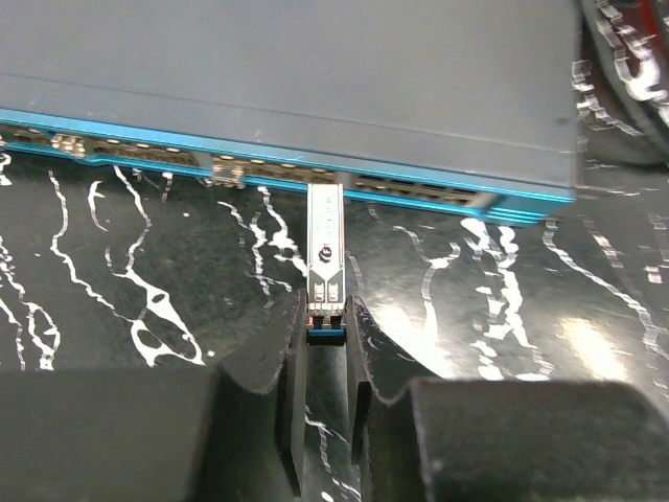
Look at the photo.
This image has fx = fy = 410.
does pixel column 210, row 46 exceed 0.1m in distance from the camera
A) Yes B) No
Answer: A
